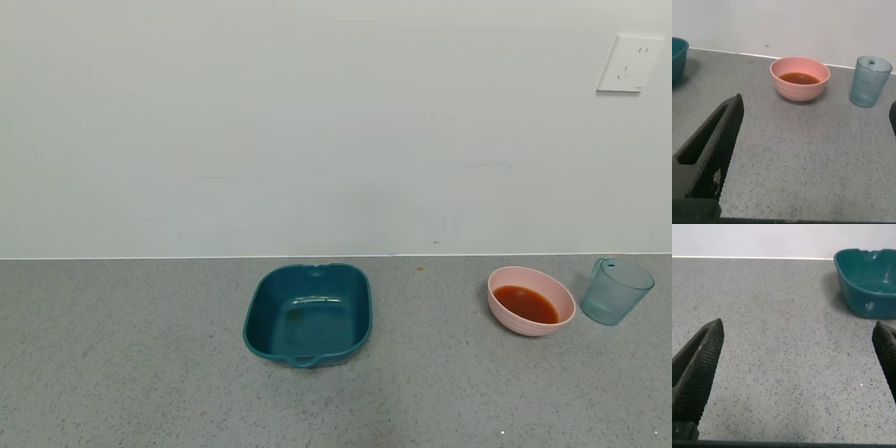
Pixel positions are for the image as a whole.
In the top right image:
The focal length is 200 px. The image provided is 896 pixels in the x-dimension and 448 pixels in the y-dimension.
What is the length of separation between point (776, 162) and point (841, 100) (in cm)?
26.1

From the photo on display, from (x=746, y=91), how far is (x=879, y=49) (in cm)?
44.0

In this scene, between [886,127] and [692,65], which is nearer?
[886,127]

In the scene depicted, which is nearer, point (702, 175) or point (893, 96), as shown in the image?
point (702, 175)

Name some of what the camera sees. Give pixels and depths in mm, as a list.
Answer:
- blue-grey cup (870, 81): 455 mm
- orange-red liquid (800, 78): 558 mm

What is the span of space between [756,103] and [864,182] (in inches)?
11.82

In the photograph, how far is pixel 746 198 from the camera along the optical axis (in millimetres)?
317

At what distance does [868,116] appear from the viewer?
1.585 ft

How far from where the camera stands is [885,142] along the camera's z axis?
0.417 meters

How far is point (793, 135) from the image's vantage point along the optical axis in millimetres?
423

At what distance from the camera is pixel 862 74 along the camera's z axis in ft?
1.503

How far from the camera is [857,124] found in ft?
1.506

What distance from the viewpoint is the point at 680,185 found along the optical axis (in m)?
0.070

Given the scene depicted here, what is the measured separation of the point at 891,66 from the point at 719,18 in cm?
52.9

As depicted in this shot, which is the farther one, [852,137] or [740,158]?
[852,137]

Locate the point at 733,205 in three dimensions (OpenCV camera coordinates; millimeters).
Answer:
(-76, 140, 309)

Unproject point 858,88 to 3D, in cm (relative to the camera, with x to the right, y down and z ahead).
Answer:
(18.4, -5.9, 48.4)

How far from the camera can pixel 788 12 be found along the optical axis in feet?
2.001
